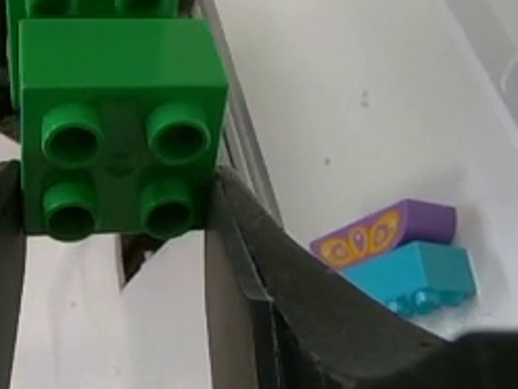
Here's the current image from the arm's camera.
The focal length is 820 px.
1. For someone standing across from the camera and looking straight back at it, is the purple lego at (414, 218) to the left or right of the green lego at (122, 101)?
left
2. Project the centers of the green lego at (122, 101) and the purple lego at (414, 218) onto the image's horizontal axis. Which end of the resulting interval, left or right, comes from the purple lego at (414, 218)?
right
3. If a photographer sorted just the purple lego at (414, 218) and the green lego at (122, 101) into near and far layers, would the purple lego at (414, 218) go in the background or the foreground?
the background
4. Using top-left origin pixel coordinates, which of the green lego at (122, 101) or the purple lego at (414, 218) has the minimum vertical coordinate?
the green lego
